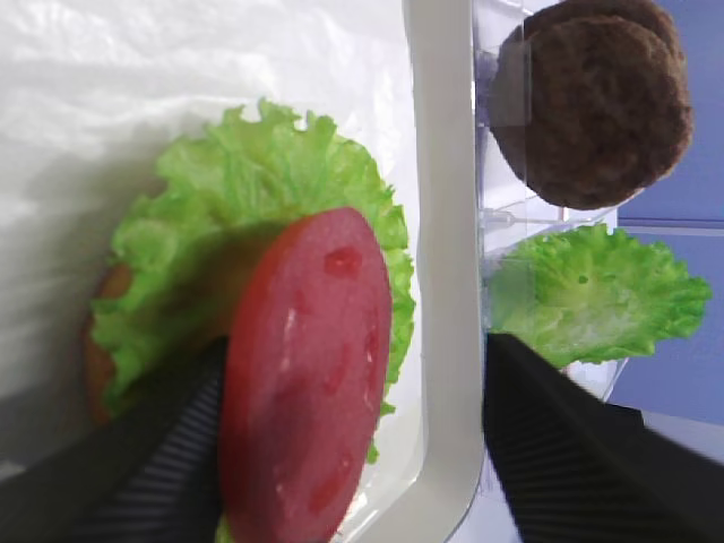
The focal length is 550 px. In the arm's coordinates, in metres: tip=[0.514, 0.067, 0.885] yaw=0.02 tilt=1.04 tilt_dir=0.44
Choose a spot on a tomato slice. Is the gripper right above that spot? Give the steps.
Tomato slice: at (304, 373)
Going straight down, the gripper lands at: (334, 368)
Offset right in the picture: about -0.013 m
Offset up in the picture: about 0.001 m
Picture right, in the arm's axes = (cos(yaw), sin(yaw)) = (cos(0.02), sin(0.02)) = (1.000, 0.020)
Picture up, in the arm's axes = (-sin(yaw), cos(yaw)) = (-0.020, 1.000)
Move = offset right * picture right + offset up * picture up = -0.013 * (1.000, 0.020) + 0.001 * (-0.020, 1.000) = (-0.013, 0.001) m
Goal = tip + move = (0.514, 0.067) + (-0.013, 0.001) = (0.501, 0.068) m
Length of the move = sqrt((-0.013)^2 + 0.001^2) = 0.013 m
Lined up (within 0.02 m)? 0.013 < 0.02, so yes
